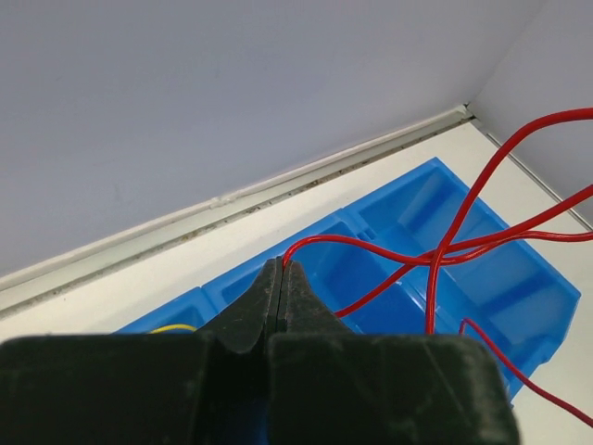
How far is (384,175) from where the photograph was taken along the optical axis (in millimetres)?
550

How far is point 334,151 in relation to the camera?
1.816 feet

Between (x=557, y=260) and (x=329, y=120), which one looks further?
(x=557, y=260)

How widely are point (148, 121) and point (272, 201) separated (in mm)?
212

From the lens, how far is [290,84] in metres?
0.380

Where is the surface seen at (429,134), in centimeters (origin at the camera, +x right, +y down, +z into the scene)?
(22.8, -16.3, 63.3)

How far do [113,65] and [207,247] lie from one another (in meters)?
0.218

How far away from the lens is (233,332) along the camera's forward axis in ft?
0.252

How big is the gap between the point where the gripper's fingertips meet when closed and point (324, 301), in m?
0.274

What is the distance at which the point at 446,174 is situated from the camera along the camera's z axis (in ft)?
1.344

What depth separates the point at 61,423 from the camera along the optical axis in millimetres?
30

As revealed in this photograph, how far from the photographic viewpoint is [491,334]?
1.426 feet

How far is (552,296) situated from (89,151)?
1.519 feet

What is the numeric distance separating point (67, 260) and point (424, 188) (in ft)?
1.350

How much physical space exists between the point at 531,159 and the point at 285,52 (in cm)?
55.5

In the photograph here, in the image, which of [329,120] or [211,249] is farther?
[329,120]

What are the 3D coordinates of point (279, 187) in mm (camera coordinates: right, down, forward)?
(-28, -56, 507)

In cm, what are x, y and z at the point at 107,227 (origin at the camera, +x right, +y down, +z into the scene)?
(-20.8, 0.0, 39.2)

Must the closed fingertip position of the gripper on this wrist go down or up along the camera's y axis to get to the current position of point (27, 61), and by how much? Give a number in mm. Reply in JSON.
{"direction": "up", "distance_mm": 120}

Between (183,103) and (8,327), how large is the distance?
0.264 meters

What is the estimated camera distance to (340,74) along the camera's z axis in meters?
0.414

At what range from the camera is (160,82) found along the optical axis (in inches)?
11.43

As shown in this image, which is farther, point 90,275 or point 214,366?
point 90,275

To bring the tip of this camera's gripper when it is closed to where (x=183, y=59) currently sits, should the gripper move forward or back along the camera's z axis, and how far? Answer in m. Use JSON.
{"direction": "forward", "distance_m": 0.137}

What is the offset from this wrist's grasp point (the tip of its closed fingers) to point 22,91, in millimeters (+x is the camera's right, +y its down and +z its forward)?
(-177, -106, 88)

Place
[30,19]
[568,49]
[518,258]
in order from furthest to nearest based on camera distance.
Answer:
[568,49]
[518,258]
[30,19]

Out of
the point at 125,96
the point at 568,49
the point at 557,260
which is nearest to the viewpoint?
the point at 125,96
